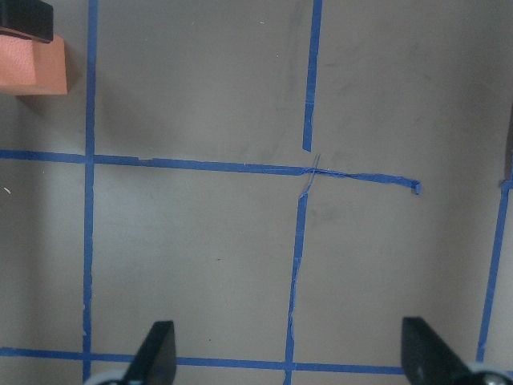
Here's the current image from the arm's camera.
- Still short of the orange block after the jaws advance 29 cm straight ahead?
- No.
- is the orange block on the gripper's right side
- No.
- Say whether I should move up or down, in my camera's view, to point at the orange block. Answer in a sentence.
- For the jaws to point directly at the orange block, the camera frame direction is up.
